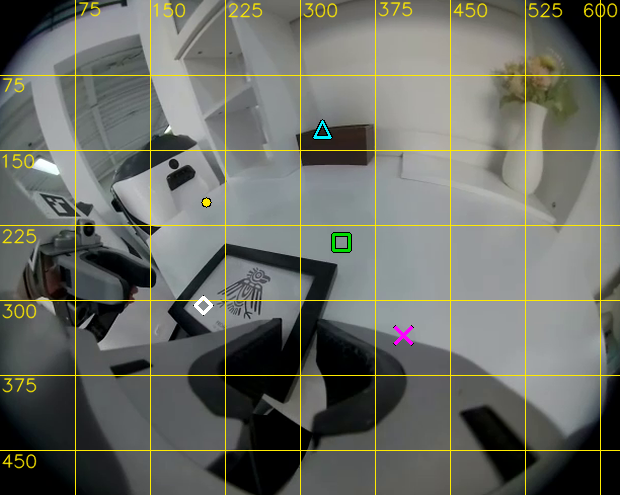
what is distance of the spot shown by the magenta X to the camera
3.9 in
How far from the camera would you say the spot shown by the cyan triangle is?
17.2 in
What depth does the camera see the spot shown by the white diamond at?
5.3 in
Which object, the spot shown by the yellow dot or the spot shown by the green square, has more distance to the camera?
The spot shown by the yellow dot
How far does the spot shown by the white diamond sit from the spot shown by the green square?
6.7 in
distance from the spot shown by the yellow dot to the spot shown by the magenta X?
21.1 in
